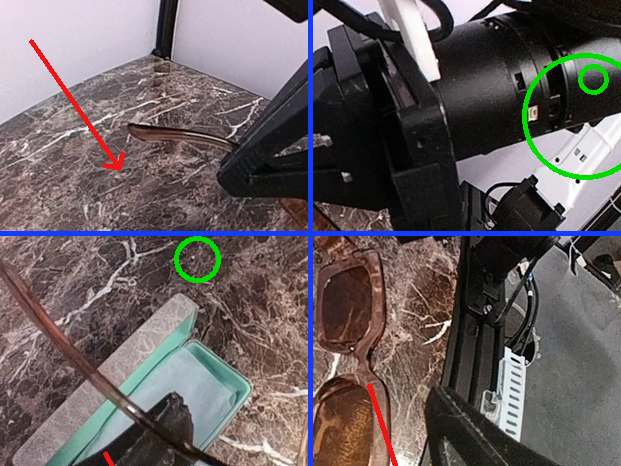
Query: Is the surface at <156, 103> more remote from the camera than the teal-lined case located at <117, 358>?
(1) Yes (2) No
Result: 1
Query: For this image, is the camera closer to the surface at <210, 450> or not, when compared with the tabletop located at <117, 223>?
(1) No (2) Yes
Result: 2
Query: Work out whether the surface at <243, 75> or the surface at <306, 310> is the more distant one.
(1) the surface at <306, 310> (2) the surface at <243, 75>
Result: 2
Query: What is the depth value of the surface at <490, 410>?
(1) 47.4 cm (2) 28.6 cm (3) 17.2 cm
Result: 2
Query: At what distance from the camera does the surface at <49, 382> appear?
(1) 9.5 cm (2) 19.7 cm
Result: 2
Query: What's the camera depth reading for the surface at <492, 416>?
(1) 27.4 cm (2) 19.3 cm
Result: 1
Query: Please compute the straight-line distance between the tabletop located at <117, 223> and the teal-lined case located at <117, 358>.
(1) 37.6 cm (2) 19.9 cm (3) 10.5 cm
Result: 2
